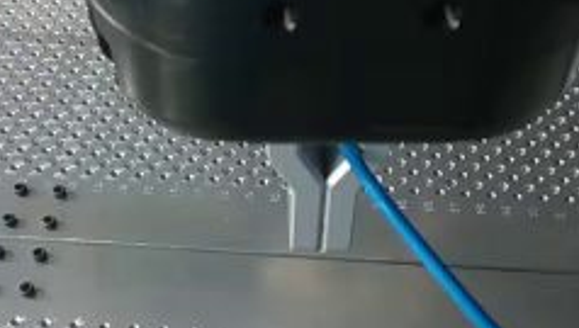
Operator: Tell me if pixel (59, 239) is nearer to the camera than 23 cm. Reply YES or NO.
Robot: NO
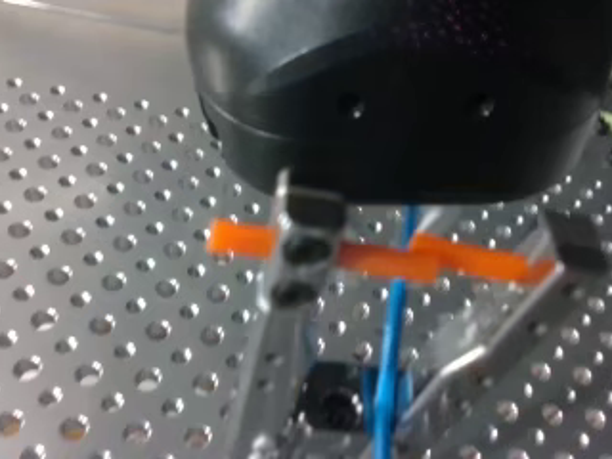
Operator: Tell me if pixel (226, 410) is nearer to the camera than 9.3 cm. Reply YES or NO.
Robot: NO
